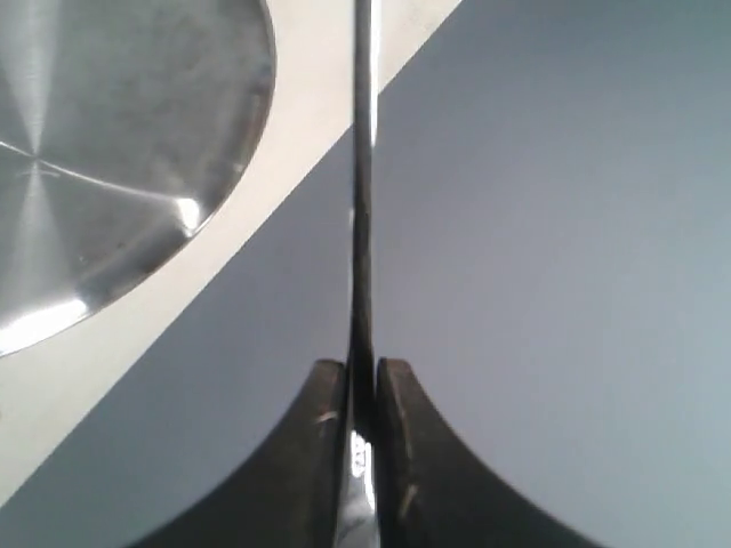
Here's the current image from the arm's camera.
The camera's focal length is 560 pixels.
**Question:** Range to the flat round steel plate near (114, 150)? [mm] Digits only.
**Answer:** 281

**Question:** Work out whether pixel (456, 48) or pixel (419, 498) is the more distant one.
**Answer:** pixel (456, 48)

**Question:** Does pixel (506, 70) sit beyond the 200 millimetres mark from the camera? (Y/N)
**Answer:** Y

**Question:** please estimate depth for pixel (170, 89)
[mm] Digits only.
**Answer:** 280

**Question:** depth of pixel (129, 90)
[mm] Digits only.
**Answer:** 263

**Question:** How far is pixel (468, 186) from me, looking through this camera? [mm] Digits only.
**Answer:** 506

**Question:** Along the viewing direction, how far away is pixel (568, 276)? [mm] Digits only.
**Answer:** 493

